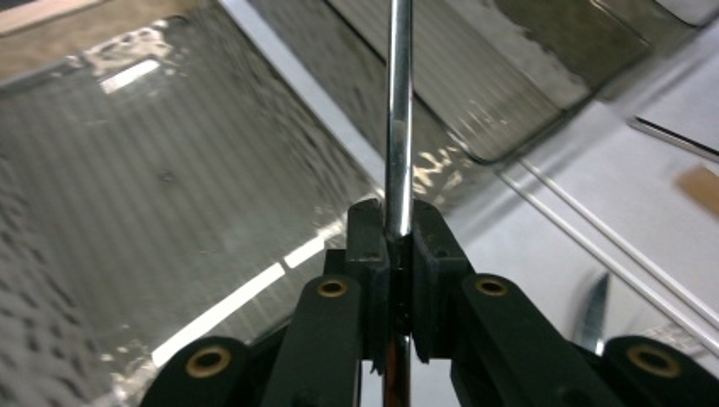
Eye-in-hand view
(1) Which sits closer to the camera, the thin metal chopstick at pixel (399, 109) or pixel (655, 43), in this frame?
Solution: It's the thin metal chopstick at pixel (399, 109).
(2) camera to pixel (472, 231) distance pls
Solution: Roughly 245mm from the viewpoint.
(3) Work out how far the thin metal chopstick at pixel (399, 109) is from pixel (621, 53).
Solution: About 222mm.
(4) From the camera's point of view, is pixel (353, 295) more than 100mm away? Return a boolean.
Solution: False
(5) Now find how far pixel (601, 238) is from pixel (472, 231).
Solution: My estimate is 92mm.
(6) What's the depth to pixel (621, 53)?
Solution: Approximately 234mm.
